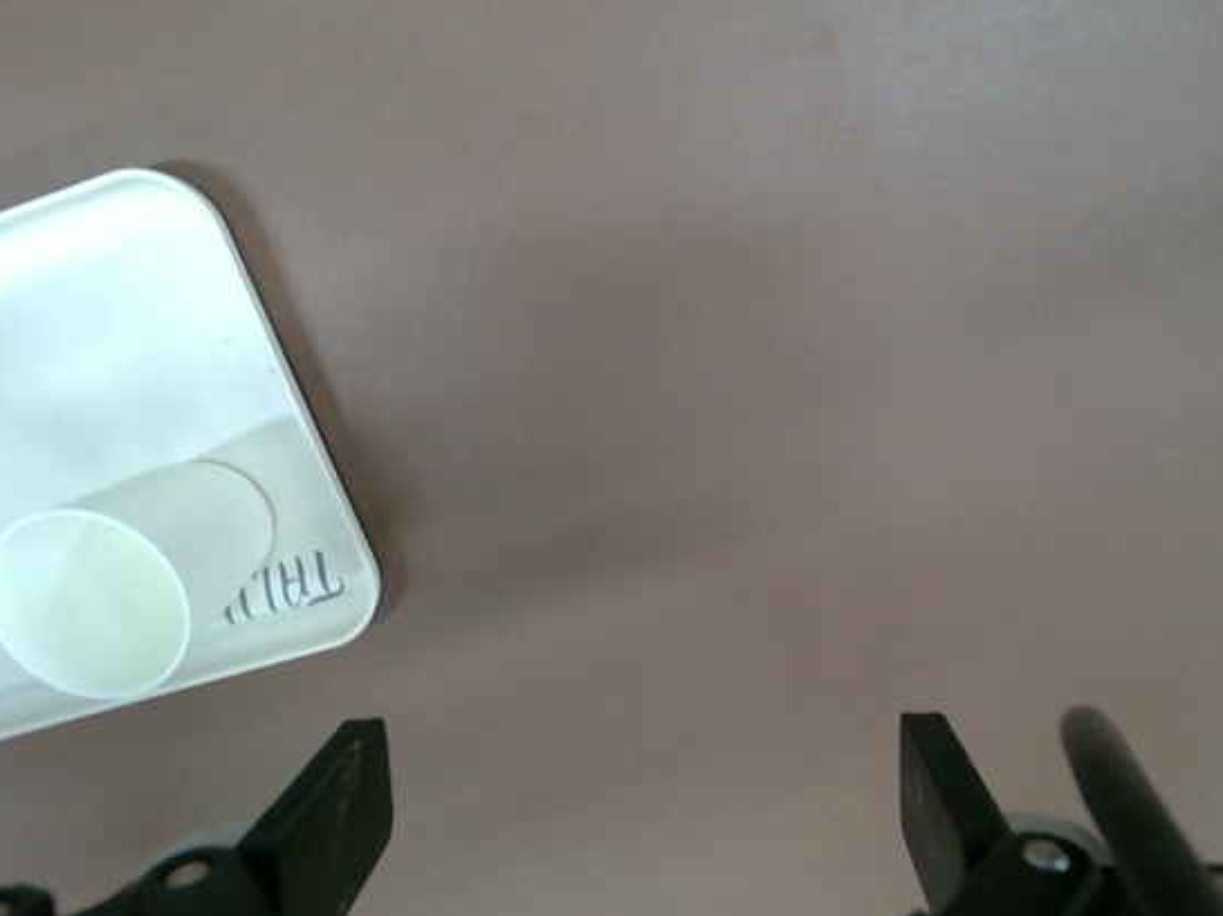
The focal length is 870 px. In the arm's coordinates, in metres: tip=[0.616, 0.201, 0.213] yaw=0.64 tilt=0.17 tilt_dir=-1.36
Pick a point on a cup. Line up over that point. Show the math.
Cup: at (95, 582)
Where the gripper would land: (705, 419)
Error right in the picture ≈ -0.248 m
Error up in the picture ≈ -0.057 m
Picture right, in the arm's axes = (cos(yaw), sin(yaw)) = (cos(0.64), sin(0.64)) = (0.802, 0.597)
Picture up, in the arm's axes = (-sin(yaw), cos(yaw)) = (-0.597, 0.802)
Move = error right × picture right + error up × picture up = -0.248 × (0.802, 0.597) + (-0.057) × (-0.597, 0.802) = (-0.165, -0.194) m
Target = tip + move = (0.616, 0.201) + (-0.165, -0.194) = (0.451, 0.007) m
Distance to move = √((-0.165)² + (-0.194)²) = 0.255 m
Lined up to begin with (within 0.02 m)? 0.255 ≥ 0.02, so no
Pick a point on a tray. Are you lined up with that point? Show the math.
Tray: at (129, 358)
Where the gripper would land: (705, 419)
Error right in the picture ≈ -0.248 m
Error up in the picture ≈ 0.027 m
Picture right, in the arm's axes = (cos(yaw), sin(yaw)) = (cos(0.64), sin(0.64)) = (0.802, 0.597)
Picture up, in the arm's axes = (-sin(yaw), cos(yaw)) = (-0.597, 0.802)
Move = error right × picture right + error up × picture up = -0.248 × (0.802, 0.597) + 0.027 × (-0.597, 0.802) = (-0.215, -0.126) m
Target = tip + move = (0.616, 0.201) + (-0.215, -0.126) = (0.401, 0.075) m
Distance to move = √((-0.215)² + (-0.126)²) = 0.249 m
Lined up (within 0.02 m)? 0.249 ≥ 0.02, so no
